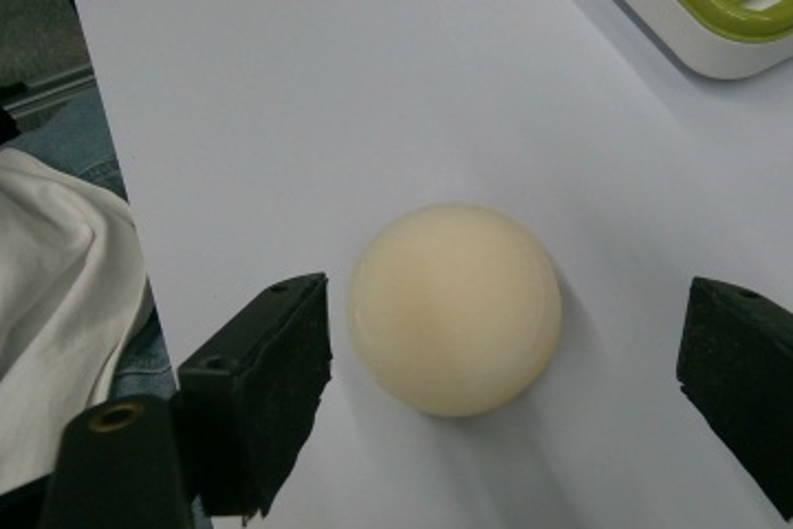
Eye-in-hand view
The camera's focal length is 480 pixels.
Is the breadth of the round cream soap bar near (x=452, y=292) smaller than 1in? No.
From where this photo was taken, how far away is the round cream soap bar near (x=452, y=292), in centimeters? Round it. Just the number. 14
